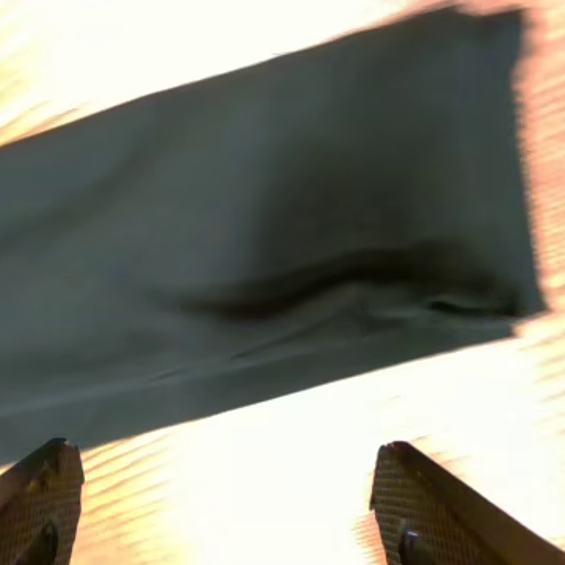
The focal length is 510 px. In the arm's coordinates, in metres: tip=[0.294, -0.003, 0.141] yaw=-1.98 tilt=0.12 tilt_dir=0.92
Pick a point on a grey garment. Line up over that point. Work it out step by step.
Grey garment: pixel (250, 240)
Going straight down, the gripper lands at: (266, 230)
Offset right in the picture ~ -0.007 m
Offset up in the picture ~ -0.005 m
Picture right, in the arm's axes = (cos(yaw), sin(yaw)) = (cos(-1.98), sin(-1.98)) = (-0.398, -0.917)
Picture up, in the arm's axes = (-sin(yaw), cos(yaw)) = (0.917, -0.398)
Move = offset right * picture right + offset up * picture up = -0.007 * (-0.398, -0.917) + (-0.005) * (0.917, -0.398) = (-0.002, 0.008) m
New position = tip + move = (0.294, -0.003) + (-0.002, 0.008) = (0.292, 0.005) m
Distance to move = sqrt((-0.002)**2 + 0.008**2) = 0.008 m
Already lined up (within 0.02 m)? 0.008 < 0.02, so yes
